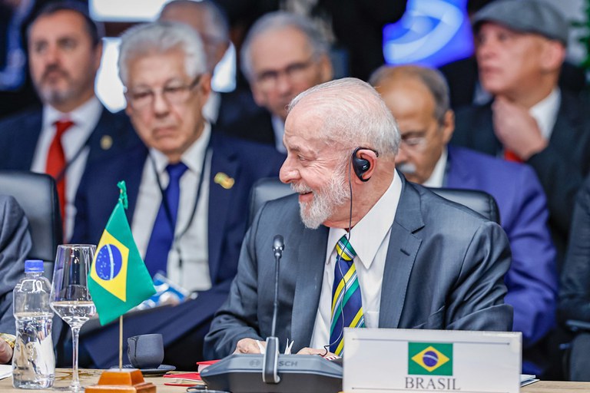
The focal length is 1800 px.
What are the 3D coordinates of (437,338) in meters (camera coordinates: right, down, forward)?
(0.29, 0.29, 3.60)

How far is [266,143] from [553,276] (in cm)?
171

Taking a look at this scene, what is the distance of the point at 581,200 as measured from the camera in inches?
291

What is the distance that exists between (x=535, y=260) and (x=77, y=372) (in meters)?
3.86

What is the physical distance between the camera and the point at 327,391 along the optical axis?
12.5 ft

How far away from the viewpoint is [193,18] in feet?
29.8

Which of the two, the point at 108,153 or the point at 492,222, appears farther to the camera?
the point at 108,153

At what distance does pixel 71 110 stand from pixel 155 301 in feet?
5.90

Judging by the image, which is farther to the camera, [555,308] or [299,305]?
[555,308]

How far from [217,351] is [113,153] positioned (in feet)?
13.4

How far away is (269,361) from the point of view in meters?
3.71

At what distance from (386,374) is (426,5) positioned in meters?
5.34

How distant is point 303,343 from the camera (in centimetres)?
506

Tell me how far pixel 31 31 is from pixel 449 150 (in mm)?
2331

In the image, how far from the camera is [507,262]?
508 cm

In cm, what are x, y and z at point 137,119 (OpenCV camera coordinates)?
(-79, -39, 908)

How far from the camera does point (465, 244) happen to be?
5.02m

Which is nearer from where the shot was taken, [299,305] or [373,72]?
[299,305]

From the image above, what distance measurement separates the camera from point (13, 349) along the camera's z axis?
4.67 m

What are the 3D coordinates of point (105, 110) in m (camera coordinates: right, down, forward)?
(-0.97, -0.44, 9.23)

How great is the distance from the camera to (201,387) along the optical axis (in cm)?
407
